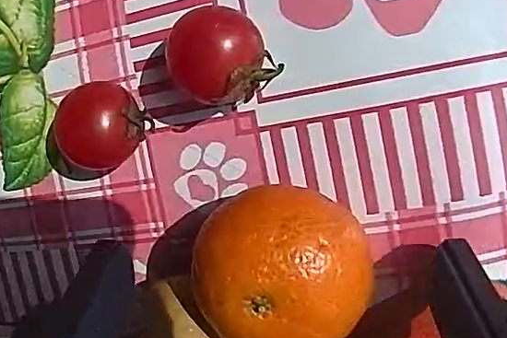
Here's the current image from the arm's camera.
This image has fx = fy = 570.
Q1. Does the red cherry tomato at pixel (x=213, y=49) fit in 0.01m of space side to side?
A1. No

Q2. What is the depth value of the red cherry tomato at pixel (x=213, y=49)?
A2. The depth is 4.8in.

